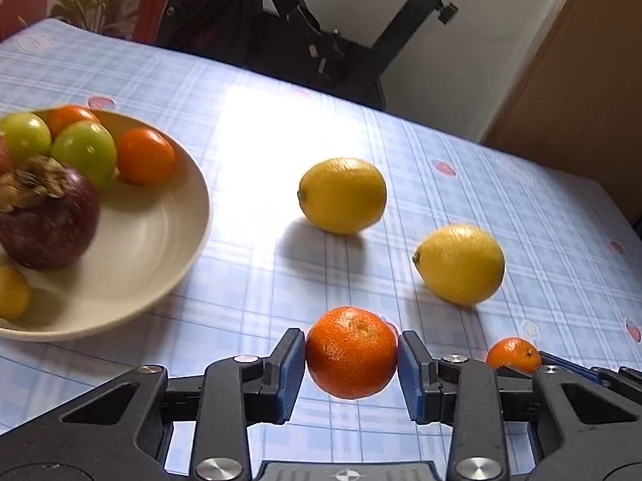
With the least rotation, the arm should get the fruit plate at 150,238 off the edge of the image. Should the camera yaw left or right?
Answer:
Right.
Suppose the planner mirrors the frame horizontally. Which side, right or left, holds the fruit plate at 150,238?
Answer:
Right.
